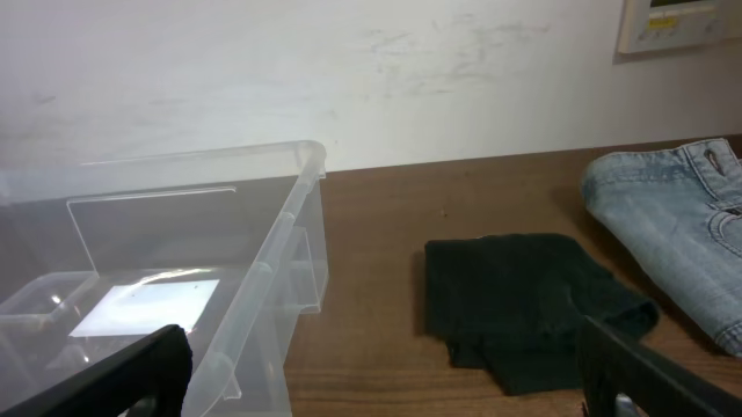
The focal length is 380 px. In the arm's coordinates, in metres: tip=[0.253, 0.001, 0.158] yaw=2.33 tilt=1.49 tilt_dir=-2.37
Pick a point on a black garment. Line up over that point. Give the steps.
Black garment: at (516, 301)
Spot straight below the gripper: below the picture
Error right in the picture ≈ 0.098 m
Error up in the picture ≈ 0.150 m
Picture right, in the arm's axes = (cos(yaw), sin(yaw)) = (cos(2.33), sin(2.33)) = (-0.688, 0.725)
Picture up, in the arm's axes = (-sin(yaw), cos(yaw)) = (-0.725, -0.688)
Move = error right × picture right + error up × picture up = 0.098 × (-0.688, 0.725) + 0.150 × (-0.725, -0.688) = (-0.176, -0.032) m
New position = tip + move = (0.253, 0.001) + (-0.176, -0.032) = (0.077, -0.031) m
Length of the move = √((-0.176)² + (-0.032)²) = 0.179 m
Lined up before moving (within 0.02 m)? 0.179 ≥ 0.02, so no
